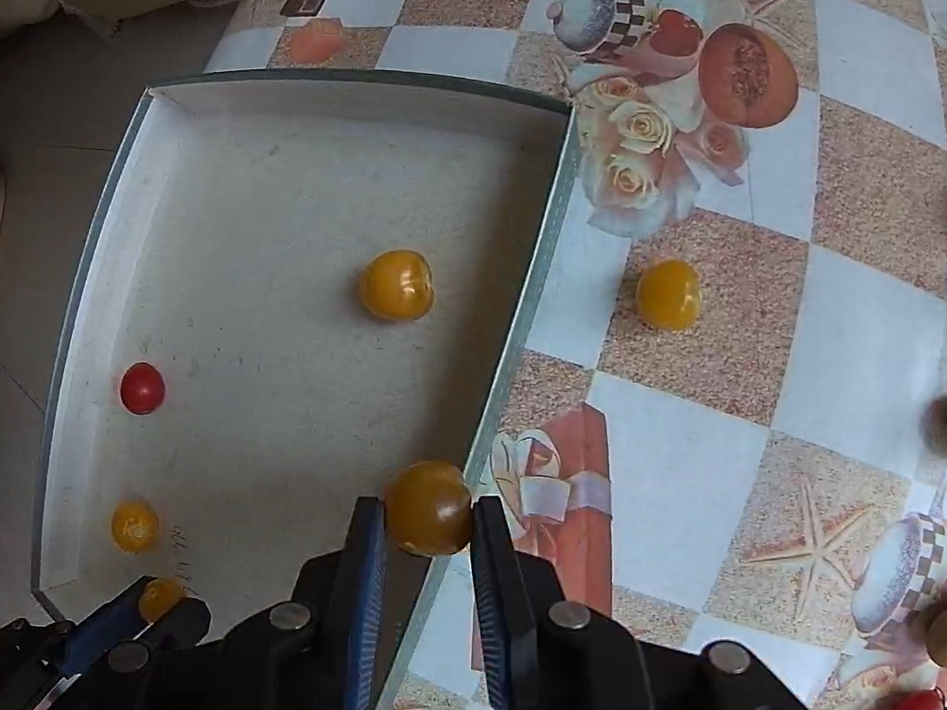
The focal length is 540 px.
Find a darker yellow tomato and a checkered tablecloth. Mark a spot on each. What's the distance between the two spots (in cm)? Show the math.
Darker yellow tomato: pixel (427, 507), depth ≈ 11.5 cm
Checkered tablecloth: pixel (699, 449), depth ≈ 15.7 cm
Gap across the image ≈ 8.9 cm
Depth gap = 15.7 - 11.5 = 4.2 cm
Distance = sqrt(gap across the image^2 + depth gap^2) = sqrt(8.9^2 + 4.2^2) = 9.8 cm
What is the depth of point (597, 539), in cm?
16.8
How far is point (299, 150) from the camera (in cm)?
21.6
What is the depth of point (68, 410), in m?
0.235
